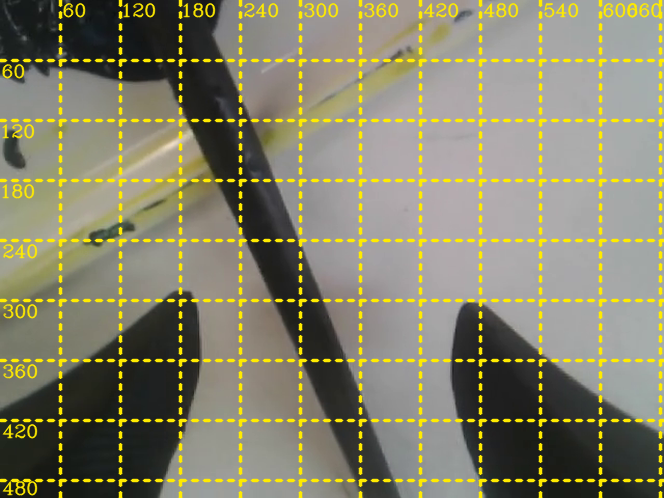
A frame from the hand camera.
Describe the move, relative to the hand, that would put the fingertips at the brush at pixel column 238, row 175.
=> Left 1.7 centimeters / up 4.7 centimeters / back 0.9 centimeters.
